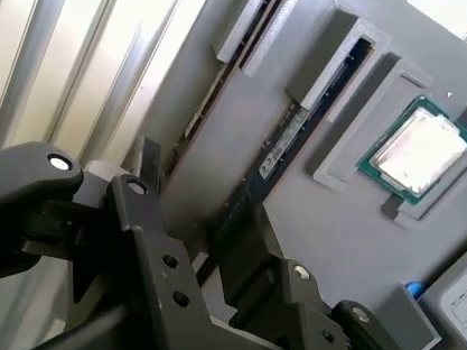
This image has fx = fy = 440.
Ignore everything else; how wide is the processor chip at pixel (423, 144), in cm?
roughly 3.6 cm

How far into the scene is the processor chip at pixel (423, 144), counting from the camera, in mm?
roughly 184 mm

